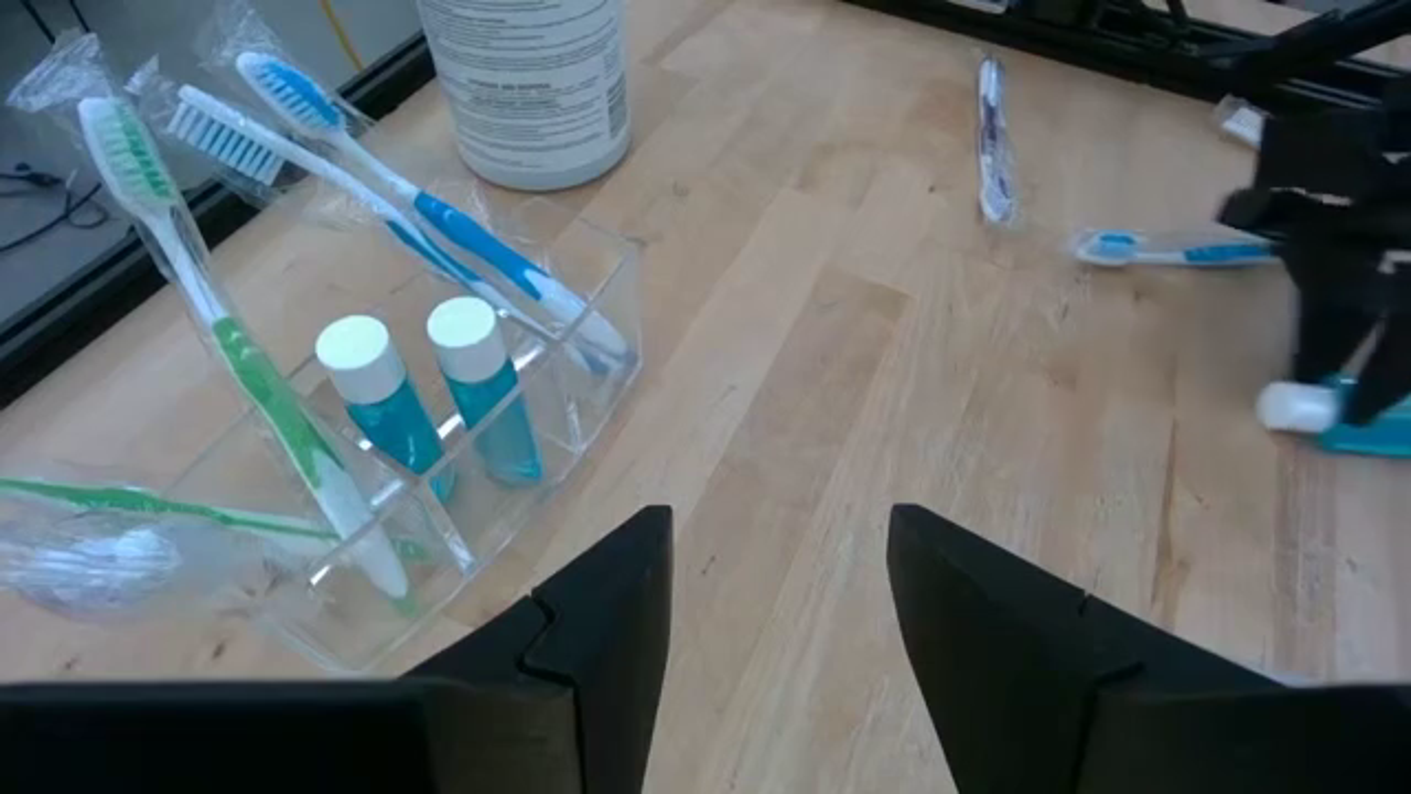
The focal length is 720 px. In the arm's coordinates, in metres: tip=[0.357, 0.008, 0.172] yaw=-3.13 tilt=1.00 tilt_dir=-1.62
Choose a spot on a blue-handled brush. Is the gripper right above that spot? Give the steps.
Blue-handled brush: pixel (281, 84)
Going straight down, the gripper lands at: (701, 758)
Error right in the image ≈ -0.139 m
Error up in the image ≈ 0.159 m
Image right, in the arm's axes = (cos(yaw), sin(yaw)) = (cos(-3.13), sin(-3.13)) = (-1.000, -0.012)
Image up, in the arm's axes = (-sin(yaw), cos(yaw)) = (0.012, -1.000)
Move = error right × image right + error up × image up = -0.139 × (-1.000, -0.012) + 0.159 × (0.012, -1.000) = (0.141, -0.157) m
New position = tip + move = (0.357, 0.008) + (0.141, -0.157) = (0.498, -0.149) m
Length of the move = √(0.141² + (-0.157)²) = 0.211 m
Lined up (within 0.02 m)? 0.211 ≥ 0.02, so no
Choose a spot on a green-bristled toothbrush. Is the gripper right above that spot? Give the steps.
Green-bristled toothbrush: pixel (135, 175)
Going straight down, the gripper lands at: (701, 758)
Error right in the image ≈ -0.164 m
Error up in the image ≈ 0.115 m
Image right, in the arm's axes = (cos(yaw), sin(yaw)) = (cos(-3.13), sin(-3.13)) = (-1.000, -0.012)
Image up, in the arm's axes = (-sin(yaw), cos(yaw)) = (0.012, -1.000)
Move = error right × image right + error up × image up = -0.164 × (-1.000, -0.012) + 0.115 × (0.012, -1.000) = (0.165, -0.113) m
New position = tip + move = (0.357, 0.008) + (0.165, -0.113) = (0.522, -0.105) m
Length of the move = √(0.165² + (-0.113)²) = 0.200 m
Lined up (within 0.02 m)? 0.200 ≥ 0.02, so no
